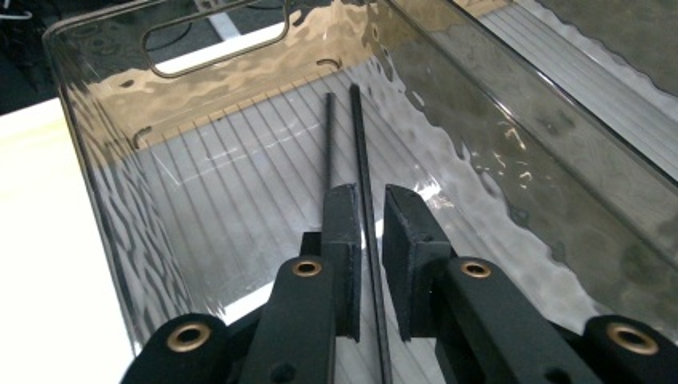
From the lens, pixel x=654, y=213 is about 0.13 meters away.
The distance from the camera to pixel x=446, y=181 comes out to 0.20 meters.
Pixel x=370, y=220 is at a depth of 0.20 meters.
Comparing how far the bin at x=96, y=199 and pixel x=450, y=148 are from the camera, the nearer is the bin at x=96, y=199.
The segment joining the bin at x=96, y=199 and pixel x=317, y=264 has a length of 0.09 meters.
